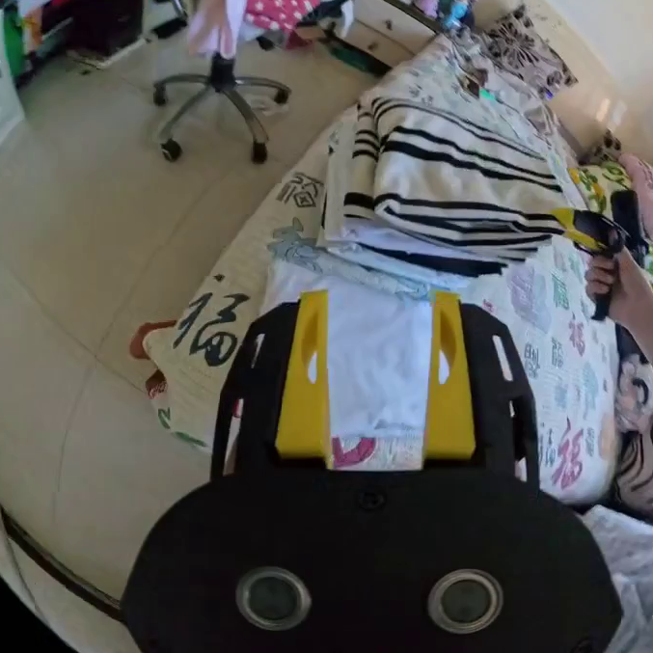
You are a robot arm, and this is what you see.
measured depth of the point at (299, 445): 7.0 centimetres.
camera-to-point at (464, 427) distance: 6.4 centimetres.
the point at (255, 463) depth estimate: 6.7 centimetres.
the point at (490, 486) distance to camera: 4.7 centimetres.
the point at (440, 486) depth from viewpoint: 4.9 centimetres.
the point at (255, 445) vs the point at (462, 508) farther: The point at (255, 445).
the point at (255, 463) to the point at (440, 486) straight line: 4.5 centimetres.
